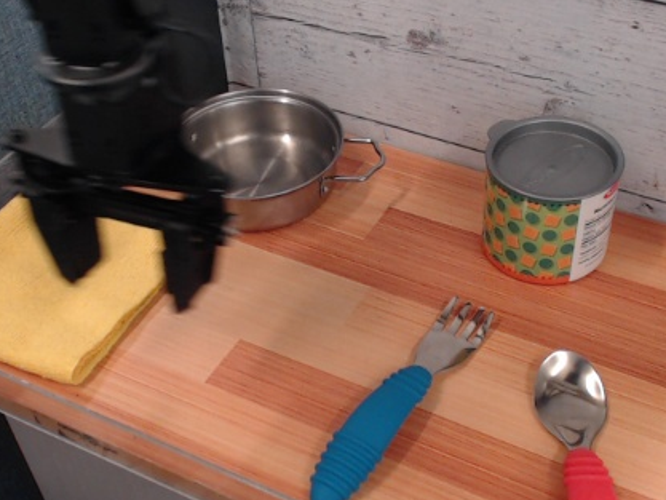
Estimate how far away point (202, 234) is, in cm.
39.6
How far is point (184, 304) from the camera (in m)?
0.416
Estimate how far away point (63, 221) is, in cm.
41.4
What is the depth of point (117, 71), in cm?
35.3
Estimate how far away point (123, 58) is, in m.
0.354
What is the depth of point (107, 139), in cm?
37.2
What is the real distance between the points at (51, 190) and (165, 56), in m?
0.076
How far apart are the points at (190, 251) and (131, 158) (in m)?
0.043
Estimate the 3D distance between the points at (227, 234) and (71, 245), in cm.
7.9
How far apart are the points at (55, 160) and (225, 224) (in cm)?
7.4
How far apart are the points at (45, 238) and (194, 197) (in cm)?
7.6
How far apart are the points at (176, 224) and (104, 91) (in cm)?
6.0
